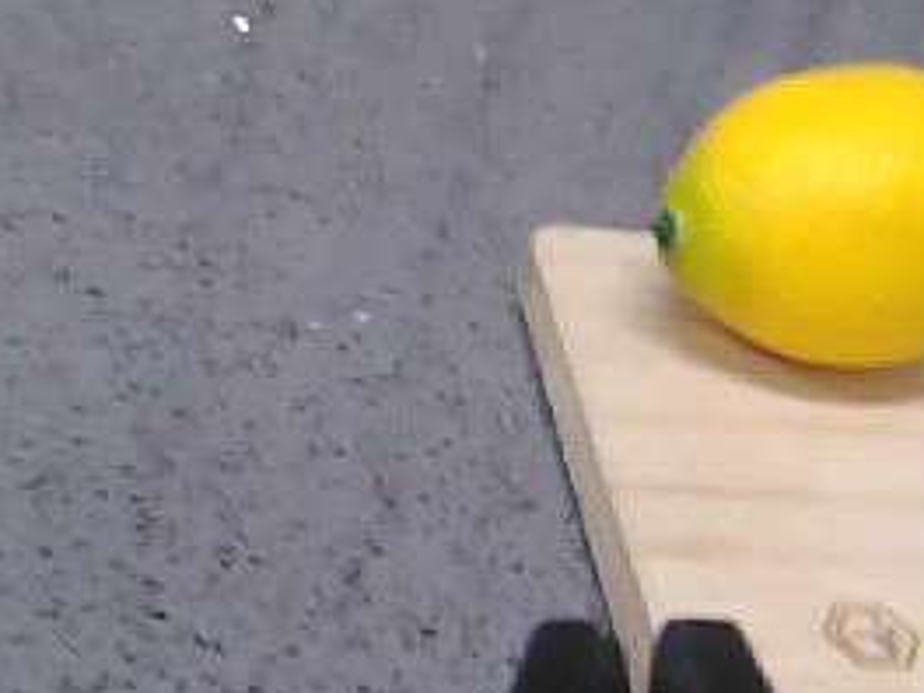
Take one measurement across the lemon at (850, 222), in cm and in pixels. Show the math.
Physical size: about 6.4 cm
Endpoints: (850, 64), (850, 365)
Size in the image = 365 - 64 = 301 px
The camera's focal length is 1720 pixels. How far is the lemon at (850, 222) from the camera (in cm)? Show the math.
Distance = focal length * physical size / size in the image = 1720 * 6.4 / 301 = 36.6 cm
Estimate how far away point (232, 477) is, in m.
0.33
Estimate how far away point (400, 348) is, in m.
0.38
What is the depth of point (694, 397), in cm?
35.8
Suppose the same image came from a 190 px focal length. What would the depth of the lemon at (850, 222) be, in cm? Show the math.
Distance = focal length * physical size / size in the image = 190 * 6.4 / 301 = 4.0 cm
